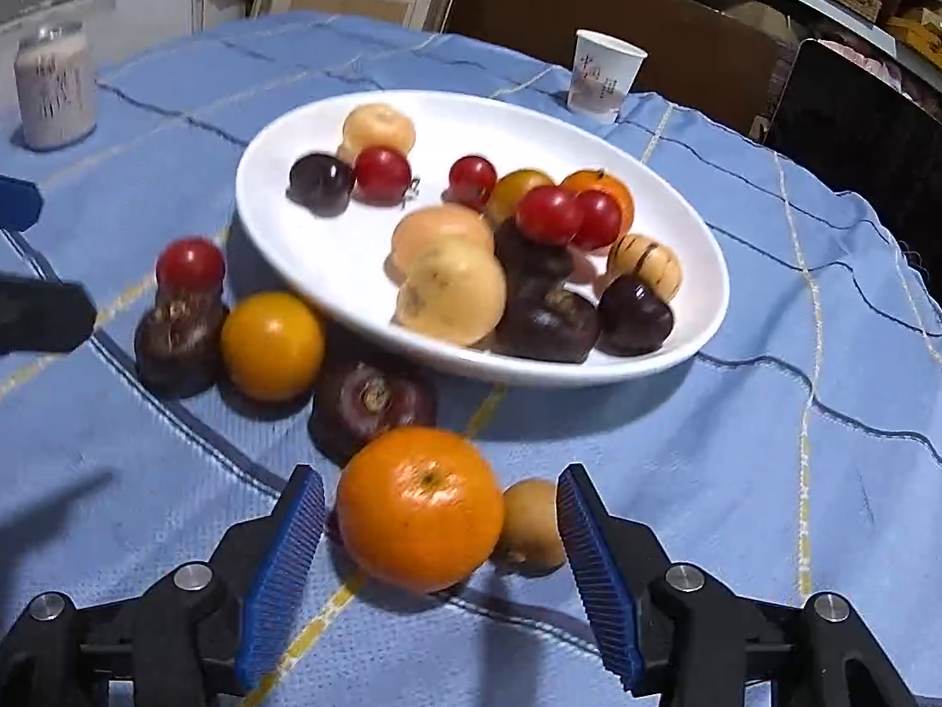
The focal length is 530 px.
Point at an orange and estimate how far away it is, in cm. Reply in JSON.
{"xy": [418, 499], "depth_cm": 12.8}
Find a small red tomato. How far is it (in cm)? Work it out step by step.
Pixel: (550, 214)
Opposite edges: (516, 210), (582, 218)
Size in the image = √((582 − 516)² + (218 − 210)²) = 66 px
True size ≈ 2.9 cm
Distance from the camera = focal length × true size / size in the image = 530 × 2.9 / 66 = 23.3 cm
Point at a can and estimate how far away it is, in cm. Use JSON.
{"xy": [53, 67], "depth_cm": 25.6}
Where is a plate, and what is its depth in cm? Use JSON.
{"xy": [332, 260], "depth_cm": 23.4}
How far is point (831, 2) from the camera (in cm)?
79.8
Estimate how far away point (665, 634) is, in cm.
6.6
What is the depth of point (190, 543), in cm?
14.1
